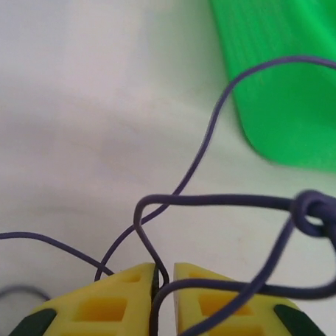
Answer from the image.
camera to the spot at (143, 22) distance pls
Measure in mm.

246

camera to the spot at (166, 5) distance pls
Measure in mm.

273

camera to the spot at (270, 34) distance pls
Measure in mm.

165

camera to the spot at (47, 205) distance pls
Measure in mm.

141

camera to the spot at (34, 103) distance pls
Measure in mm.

167

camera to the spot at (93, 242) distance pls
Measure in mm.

141

